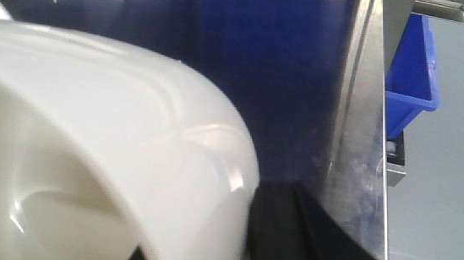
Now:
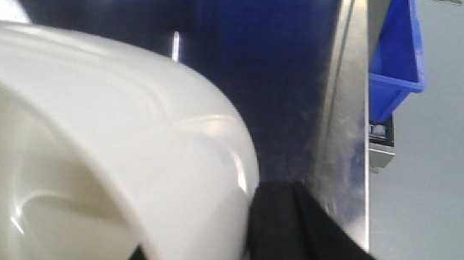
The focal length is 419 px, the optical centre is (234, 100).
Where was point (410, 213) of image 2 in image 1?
[420, 235]
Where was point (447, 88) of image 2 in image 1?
[459, 103]
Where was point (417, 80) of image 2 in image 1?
[430, 98]
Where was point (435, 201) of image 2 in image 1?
[446, 222]
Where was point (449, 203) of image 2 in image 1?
[460, 225]
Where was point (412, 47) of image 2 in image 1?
[424, 63]
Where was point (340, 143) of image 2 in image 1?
[352, 190]
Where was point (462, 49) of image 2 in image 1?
out of view
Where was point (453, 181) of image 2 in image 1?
out of view
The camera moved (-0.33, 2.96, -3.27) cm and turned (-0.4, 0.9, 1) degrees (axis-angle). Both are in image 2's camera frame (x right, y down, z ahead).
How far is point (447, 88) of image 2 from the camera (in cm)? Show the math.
Same point in image 1: (459, 103)
Lens distortion: small
Corrected for the turn = (459, 103) rotated by (0.4, -0.9, -1) degrees = (451, 96)
Shift in y = 96 − 88 = 8 px, too small to triangulate
Depth by eye ≈ 145.6 cm
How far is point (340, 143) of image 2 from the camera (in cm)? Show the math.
Same point in image 1: (352, 190)
Lens distortion: small
Corrected for the turn = (352, 190) rotated by (0.4, -0.9, -1) degrees = (346, 185)
Shift in y = 185 − 143 = 42 px
Pixels from centre = 185 − 100 = 85 px
Depth = (focal length × move down − pixels from centre × move ahead) / shift = (419 × 2.96 − 85 × (-3.27)) / 42 = (1240.24 − (-277.95)) / 42 = 1518.19 / 42 = 36.1 cm
